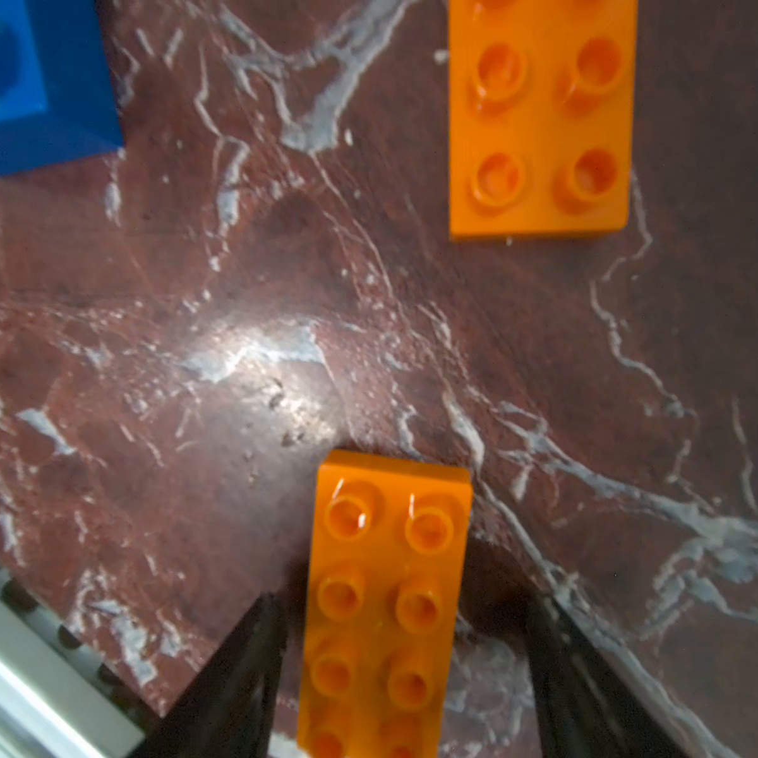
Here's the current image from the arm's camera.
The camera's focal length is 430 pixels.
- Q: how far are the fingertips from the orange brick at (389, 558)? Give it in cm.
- 1.7 centimetres.
